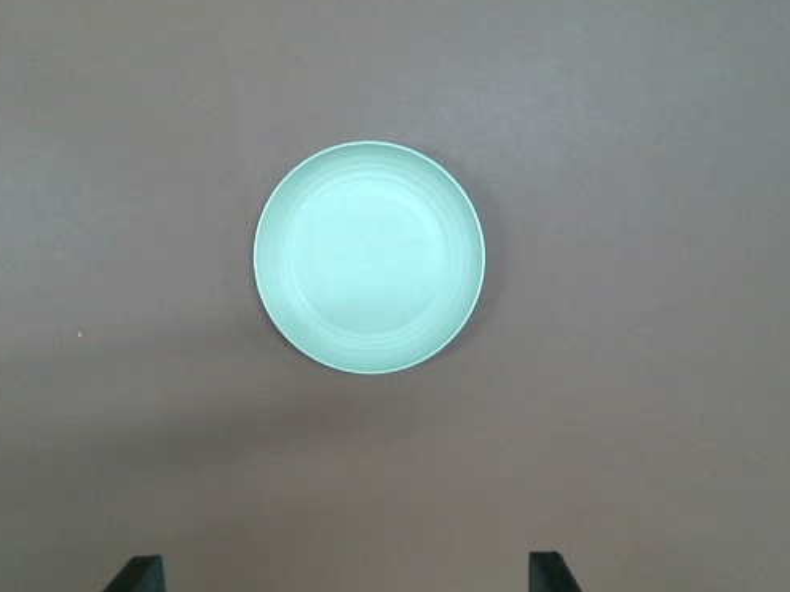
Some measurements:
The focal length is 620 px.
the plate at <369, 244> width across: 8.8 in
